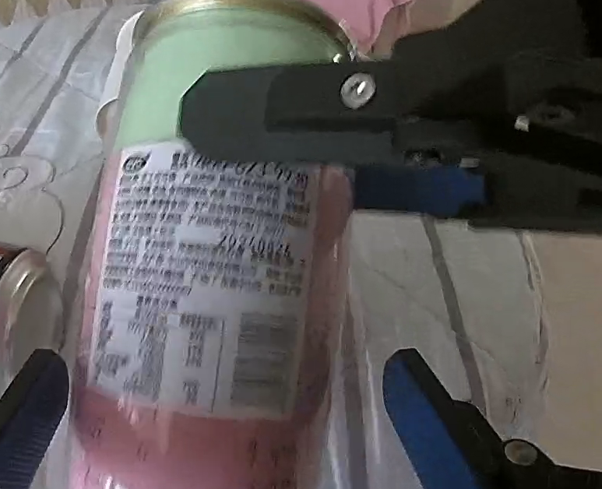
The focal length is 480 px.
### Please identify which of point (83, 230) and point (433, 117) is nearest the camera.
point (433, 117)

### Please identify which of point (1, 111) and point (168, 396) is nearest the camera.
point (168, 396)

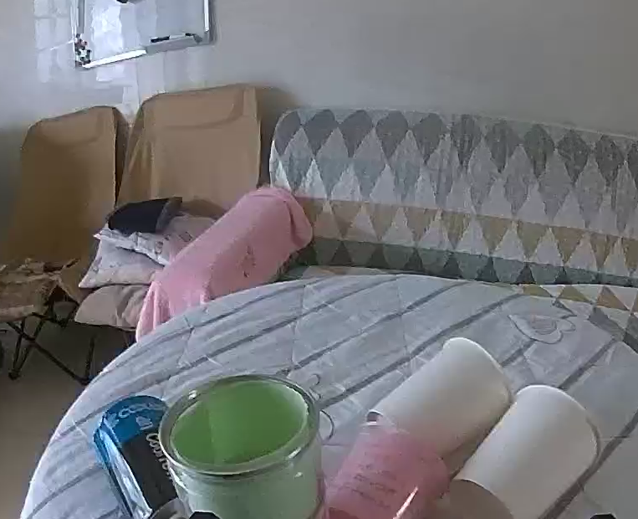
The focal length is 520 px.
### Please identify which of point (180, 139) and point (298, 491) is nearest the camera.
point (298, 491)

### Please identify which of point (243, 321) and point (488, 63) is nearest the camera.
point (243, 321)

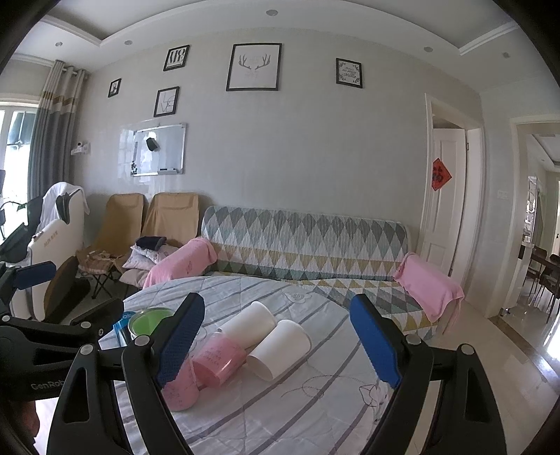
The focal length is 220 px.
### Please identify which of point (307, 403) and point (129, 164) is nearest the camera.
point (307, 403)

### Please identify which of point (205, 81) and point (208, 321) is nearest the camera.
point (208, 321)

